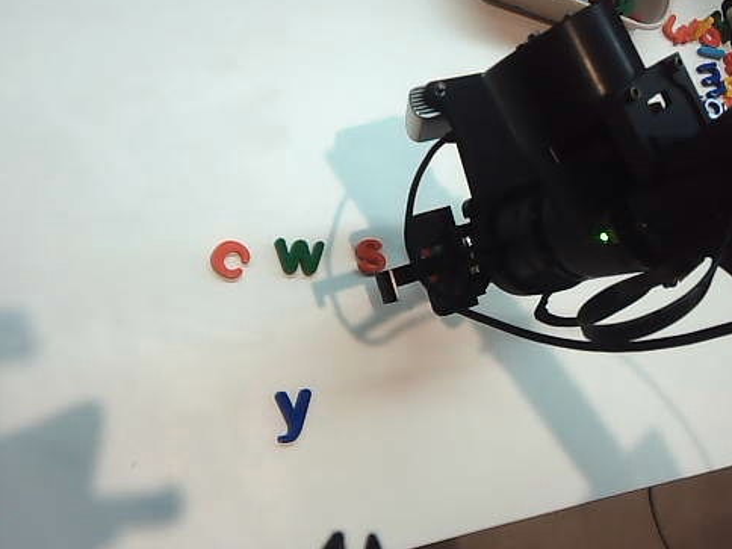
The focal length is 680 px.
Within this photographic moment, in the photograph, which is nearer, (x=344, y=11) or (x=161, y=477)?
(x=161, y=477)

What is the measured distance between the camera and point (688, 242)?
0.24 meters

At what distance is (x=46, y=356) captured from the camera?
403mm

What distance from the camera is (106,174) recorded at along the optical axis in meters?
0.44

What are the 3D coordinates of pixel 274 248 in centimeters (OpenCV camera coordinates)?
(-6.0, -1.7, 46.2)

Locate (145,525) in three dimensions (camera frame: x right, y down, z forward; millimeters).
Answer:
(-124, 143, 401)

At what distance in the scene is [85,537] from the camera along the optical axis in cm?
39.0

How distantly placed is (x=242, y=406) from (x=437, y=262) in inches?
6.22

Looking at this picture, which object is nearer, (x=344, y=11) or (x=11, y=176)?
(x=11, y=176)

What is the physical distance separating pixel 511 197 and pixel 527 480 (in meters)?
0.24

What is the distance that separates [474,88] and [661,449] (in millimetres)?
346

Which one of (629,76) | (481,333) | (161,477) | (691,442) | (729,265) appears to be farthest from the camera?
(691,442)

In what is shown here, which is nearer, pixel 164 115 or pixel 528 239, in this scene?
pixel 528 239

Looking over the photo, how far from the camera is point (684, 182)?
0.23m

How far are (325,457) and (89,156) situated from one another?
23.6cm

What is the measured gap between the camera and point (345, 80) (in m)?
0.51

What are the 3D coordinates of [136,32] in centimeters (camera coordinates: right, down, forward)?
(-14.7, -15.6, 46.2)

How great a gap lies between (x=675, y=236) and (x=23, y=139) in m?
0.37

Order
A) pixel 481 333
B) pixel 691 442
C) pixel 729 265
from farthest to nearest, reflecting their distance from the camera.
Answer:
pixel 691 442 → pixel 481 333 → pixel 729 265

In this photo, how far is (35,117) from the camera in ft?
1.41

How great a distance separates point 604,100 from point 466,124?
110 mm

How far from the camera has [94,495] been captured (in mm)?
396

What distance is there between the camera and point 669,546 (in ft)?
4.63
